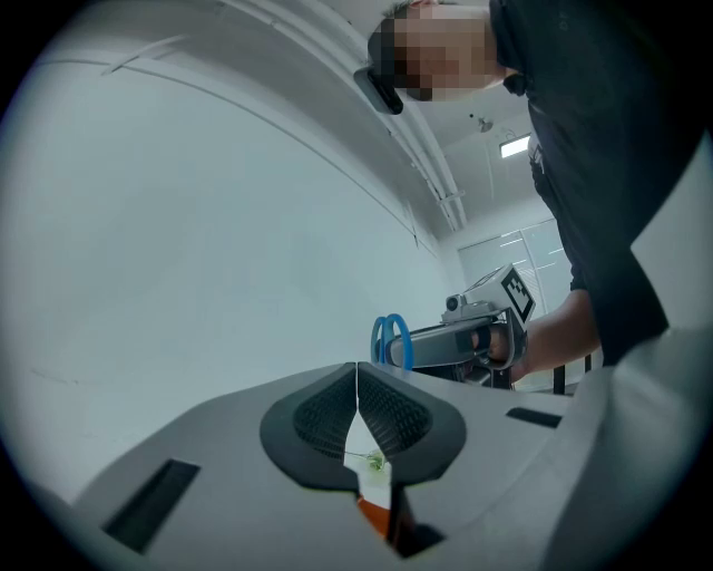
The z-distance from the camera to point [470, 249] is 93.3 inches.
Of the pair point [391, 296] and point [230, 178], the one farther out is point [391, 296].
A string stretched from point [256, 356] to point [487, 234] would measure 122.1 inches.
